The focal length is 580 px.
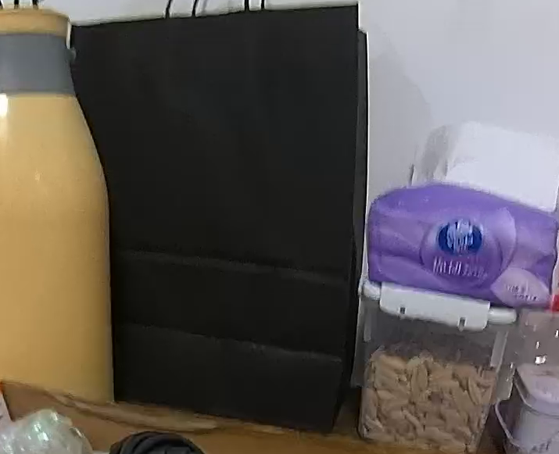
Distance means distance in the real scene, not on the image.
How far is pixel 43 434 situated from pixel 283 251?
225 mm

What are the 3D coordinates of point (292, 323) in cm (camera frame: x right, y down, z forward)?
(1.0, 7.3, 44.0)

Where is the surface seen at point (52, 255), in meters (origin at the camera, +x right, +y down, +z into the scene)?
(-0.145, 0.015, 0.354)

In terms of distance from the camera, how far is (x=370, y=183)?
0.525m

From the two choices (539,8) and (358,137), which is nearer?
(358,137)

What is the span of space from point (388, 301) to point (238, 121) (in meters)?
0.173

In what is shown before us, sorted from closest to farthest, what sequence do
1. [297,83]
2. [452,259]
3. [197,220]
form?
[452,259]
[297,83]
[197,220]

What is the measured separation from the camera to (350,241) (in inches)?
16.53

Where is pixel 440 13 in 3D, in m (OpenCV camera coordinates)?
(0.150, -0.198, 0.495)

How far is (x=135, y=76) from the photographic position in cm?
46.3

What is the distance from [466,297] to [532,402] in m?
0.099

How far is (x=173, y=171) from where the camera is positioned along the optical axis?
0.460 meters

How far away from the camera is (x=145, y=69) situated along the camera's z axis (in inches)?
18.14

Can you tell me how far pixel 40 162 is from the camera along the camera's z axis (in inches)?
13.73

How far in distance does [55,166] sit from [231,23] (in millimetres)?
178

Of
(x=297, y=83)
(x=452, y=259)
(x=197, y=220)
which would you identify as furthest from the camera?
(x=197, y=220)

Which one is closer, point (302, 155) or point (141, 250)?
point (302, 155)

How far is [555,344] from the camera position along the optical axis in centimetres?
45.7

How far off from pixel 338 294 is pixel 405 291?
5.5 cm

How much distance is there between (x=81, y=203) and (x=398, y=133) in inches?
11.30

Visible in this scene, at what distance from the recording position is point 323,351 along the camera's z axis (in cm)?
43.6

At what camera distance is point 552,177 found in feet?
1.369

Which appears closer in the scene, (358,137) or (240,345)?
(358,137)
